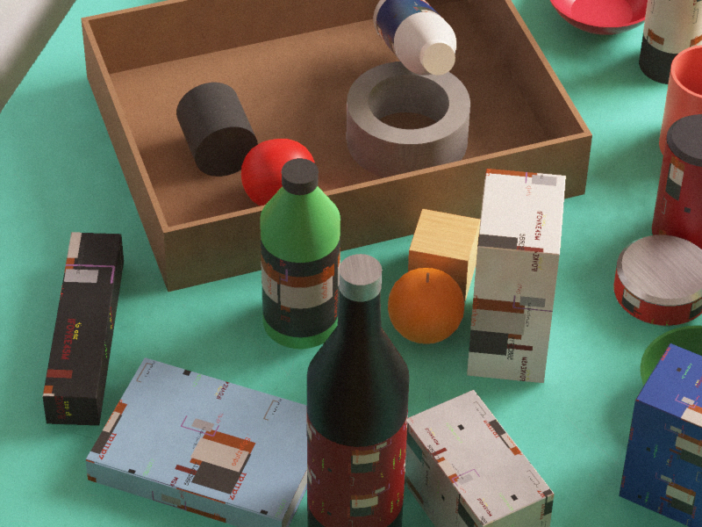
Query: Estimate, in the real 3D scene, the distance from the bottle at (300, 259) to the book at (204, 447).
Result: 0.17 m
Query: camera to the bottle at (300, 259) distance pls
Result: 1.76 m
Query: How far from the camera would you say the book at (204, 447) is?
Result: 1.73 m
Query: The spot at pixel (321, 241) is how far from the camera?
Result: 1.75 m
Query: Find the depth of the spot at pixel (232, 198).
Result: 1.96 m
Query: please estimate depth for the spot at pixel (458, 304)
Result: 1.81 m
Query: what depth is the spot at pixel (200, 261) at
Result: 1.87 m
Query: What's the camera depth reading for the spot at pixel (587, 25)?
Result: 2.09 m
